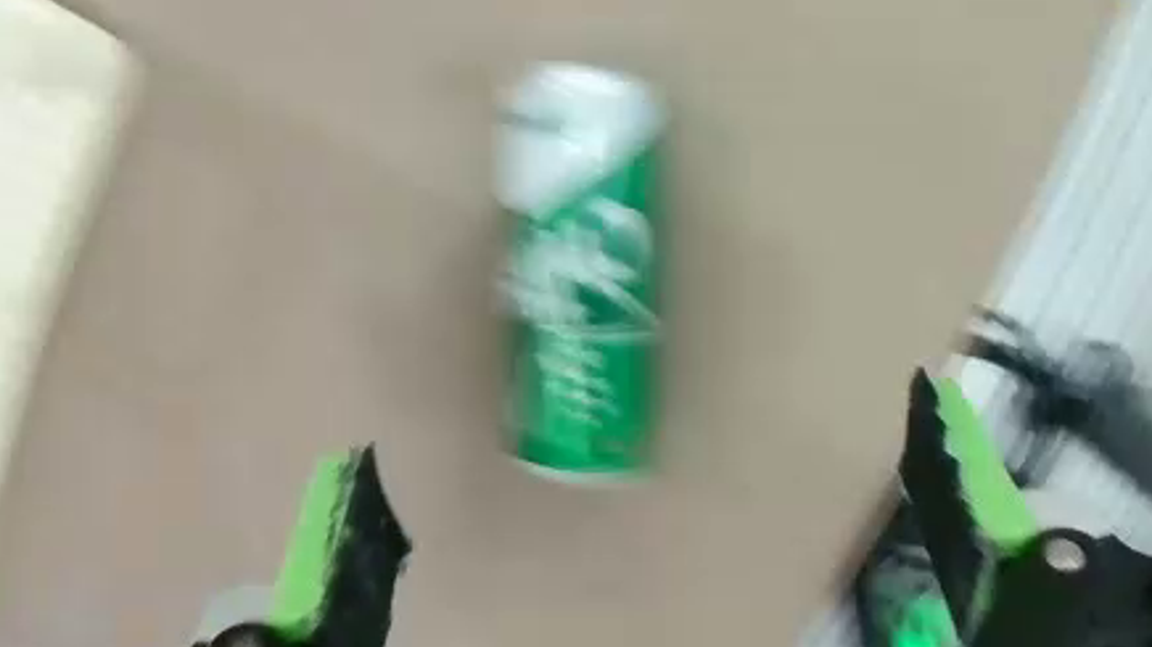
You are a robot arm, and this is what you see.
Operator: How wide is the can from the gripper's point of view? No need to be exact.
Robot: 50 mm.
Operator: From end to end, how long is the can? No need to be exact.
Robot: 139 mm.
